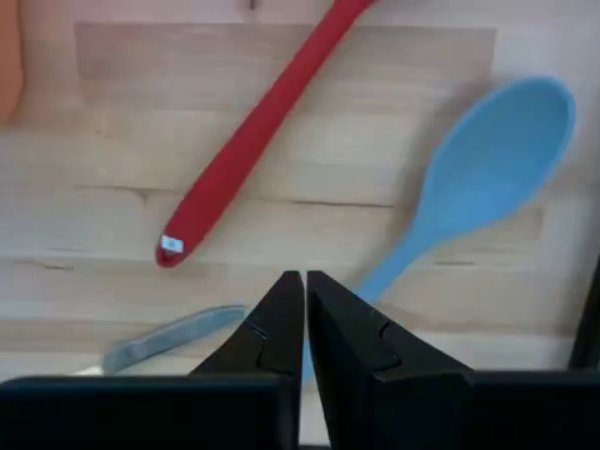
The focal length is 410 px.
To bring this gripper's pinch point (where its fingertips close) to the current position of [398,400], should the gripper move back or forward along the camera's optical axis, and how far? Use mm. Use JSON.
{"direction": "back", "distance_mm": 55}

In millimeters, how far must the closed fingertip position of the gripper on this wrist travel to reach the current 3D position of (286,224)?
131

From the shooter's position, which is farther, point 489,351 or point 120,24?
point 489,351

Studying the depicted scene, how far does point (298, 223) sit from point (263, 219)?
0.021 metres

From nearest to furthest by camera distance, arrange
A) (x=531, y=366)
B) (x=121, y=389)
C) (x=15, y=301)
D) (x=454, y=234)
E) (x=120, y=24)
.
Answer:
(x=121, y=389)
(x=120, y=24)
(x=454, y=234)
(x=15, y=301)
(x=531, y=366)

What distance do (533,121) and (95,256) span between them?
0.254 meters

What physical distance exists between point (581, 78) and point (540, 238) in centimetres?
8.8

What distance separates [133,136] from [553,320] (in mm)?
276

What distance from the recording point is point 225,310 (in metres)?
0.256

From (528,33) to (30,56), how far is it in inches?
10.09

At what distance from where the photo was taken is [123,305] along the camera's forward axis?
0.835 ft

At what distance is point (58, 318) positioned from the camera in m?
0.256

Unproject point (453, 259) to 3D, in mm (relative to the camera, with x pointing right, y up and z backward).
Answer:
(91, -20, -249)

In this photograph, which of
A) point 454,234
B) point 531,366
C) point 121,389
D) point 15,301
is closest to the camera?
point 121,389

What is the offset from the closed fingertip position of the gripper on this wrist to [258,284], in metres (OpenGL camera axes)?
(-0.029, -0.019, -0.142)

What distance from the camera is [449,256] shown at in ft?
0.814

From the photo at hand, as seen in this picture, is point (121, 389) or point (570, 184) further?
point (570, 184)

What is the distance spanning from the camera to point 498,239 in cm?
24.5

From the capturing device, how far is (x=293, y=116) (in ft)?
0.717

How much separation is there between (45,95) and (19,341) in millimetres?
167

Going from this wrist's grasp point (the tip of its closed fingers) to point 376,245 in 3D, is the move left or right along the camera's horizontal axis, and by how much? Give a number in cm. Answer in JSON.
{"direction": "right", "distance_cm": 4.2}

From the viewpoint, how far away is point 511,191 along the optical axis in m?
0.220

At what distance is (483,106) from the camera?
0.206 m

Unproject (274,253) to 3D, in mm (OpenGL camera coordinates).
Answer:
(-16, -17, -245)

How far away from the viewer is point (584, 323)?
26.2 centimetres

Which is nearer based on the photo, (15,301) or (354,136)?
(354,136)

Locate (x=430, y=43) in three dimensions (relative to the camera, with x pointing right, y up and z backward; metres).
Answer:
(0.066, 0.092, -0.209)
